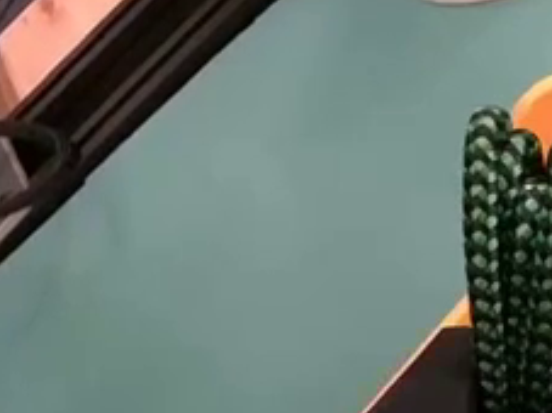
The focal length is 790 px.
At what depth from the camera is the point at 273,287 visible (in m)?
0.265

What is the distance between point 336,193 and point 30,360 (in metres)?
0.135

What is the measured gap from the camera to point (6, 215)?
346 mm

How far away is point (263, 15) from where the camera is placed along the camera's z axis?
0.340 m

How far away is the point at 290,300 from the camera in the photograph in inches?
10.20

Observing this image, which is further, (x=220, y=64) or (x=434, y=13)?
(x=220, y=64)

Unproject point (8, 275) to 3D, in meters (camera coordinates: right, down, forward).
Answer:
(-0.105, 0.029, 0.351)

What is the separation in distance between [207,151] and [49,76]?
0.389 feet

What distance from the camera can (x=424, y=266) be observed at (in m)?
0.235

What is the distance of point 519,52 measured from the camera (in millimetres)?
254

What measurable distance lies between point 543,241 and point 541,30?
0.189 meters

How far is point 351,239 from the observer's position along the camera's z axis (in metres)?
0.257

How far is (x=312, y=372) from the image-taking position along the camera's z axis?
0.789 ft

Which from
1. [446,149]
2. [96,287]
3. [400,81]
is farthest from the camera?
[96,287]

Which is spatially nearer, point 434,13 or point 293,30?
point 434,13

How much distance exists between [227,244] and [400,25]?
0.102 m

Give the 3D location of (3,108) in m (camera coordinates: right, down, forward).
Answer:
(-0.134, -0.050, 0.445)

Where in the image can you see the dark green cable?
(516, 317)
